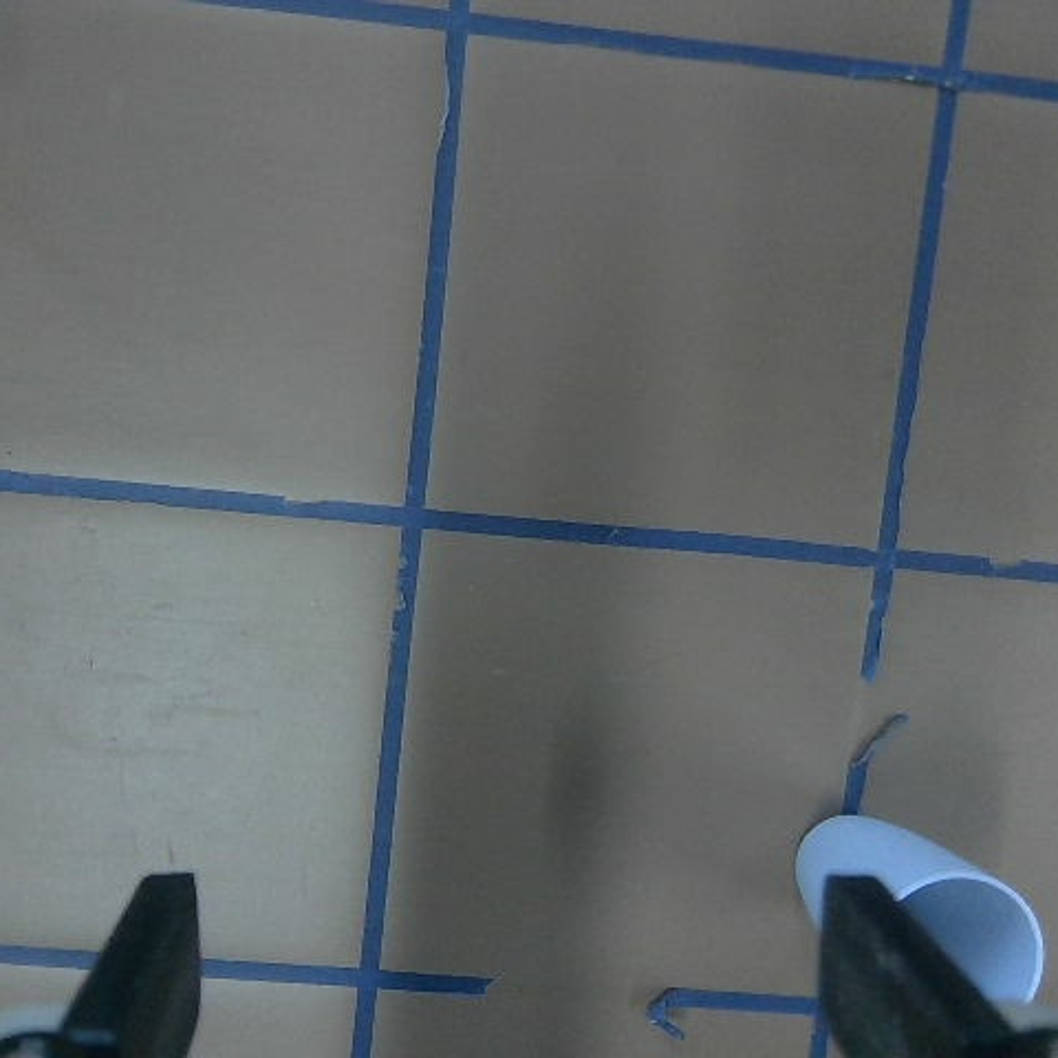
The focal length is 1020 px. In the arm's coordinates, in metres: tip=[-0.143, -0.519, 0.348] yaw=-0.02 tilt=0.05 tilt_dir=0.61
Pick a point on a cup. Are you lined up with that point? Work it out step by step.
Cup: at (981, 924)
Spot straight below the gripper: (420, 594)
Offset right in the image: about 0.251 m
Offset up in the image: about -0.145 m
Image right, in the arm's axes = (cos(yaw), sin(yaw)) = (cos(-0.02), sin(-0.02)) = (1.000, -0.020)
Image up, in the arm's axes = (-sin(yaw), cos(yaw)) = (0.020, 1.000)
Move = offset right * image right + offset up * image up = 0.251 * (1.000, -0.020) + (-0.145) * (0.020, 1.000) = (0.248, -0.150) m
Goal = tip + move = (-0.143, -0.519) + (0.248, -0.150) = (0.105, -0.669) m
Length of the move = sqrt(0.248^2 + (-0.150)^2) = 0.290 m
Lined up (within 0.02 m)? 0.290 >= 0.02, so no
